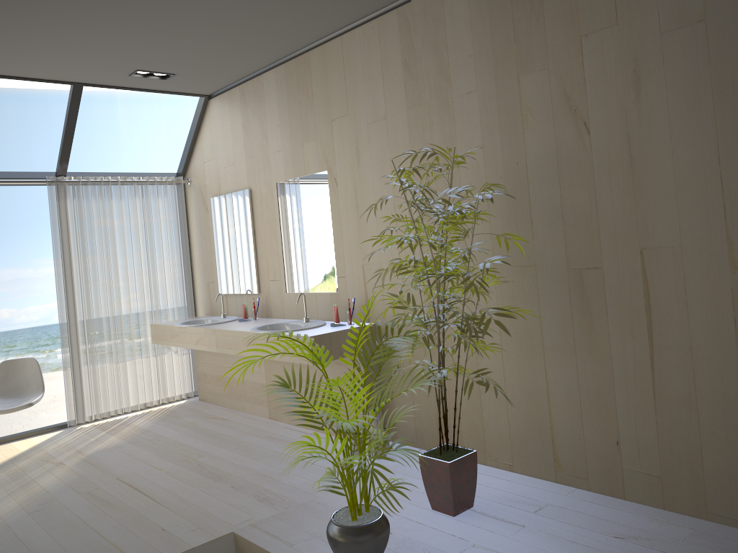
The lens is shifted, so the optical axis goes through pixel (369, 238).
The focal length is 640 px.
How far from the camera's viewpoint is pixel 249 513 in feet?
10.6

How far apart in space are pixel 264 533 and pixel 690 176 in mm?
2477

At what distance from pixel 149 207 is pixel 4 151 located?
10.4 m

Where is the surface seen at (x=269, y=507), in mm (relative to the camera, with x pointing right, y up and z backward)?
(-508, -1381, -3272)

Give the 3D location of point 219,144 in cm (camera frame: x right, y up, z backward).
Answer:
(-132, 83, -562)

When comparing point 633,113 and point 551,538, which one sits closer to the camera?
point 551,538

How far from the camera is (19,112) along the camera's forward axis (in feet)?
47.0

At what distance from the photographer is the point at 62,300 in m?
5.27

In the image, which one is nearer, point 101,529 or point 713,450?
point 713,450

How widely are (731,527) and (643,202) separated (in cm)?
139

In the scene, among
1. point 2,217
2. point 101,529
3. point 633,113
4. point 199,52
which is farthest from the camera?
point 2,217

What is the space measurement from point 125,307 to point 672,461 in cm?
450

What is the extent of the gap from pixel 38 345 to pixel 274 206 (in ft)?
38.3

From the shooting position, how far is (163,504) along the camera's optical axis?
3.44 m

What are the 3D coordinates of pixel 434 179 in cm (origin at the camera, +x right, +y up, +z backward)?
(28, 25, -274)

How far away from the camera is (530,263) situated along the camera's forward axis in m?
3.28

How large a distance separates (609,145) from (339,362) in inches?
89.9

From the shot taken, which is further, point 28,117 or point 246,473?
point 28,117

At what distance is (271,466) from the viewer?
3903 mm

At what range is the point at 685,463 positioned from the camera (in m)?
2.76

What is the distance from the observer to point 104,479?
3944 millimetres

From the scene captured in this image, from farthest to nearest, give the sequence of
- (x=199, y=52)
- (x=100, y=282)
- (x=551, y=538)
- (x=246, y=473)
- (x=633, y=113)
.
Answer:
(x=100, y=282)
(x=199, y=52)
(x=246, y=473)
(x=633, y=113)
(x=551, y=538)

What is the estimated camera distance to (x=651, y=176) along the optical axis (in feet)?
9.16
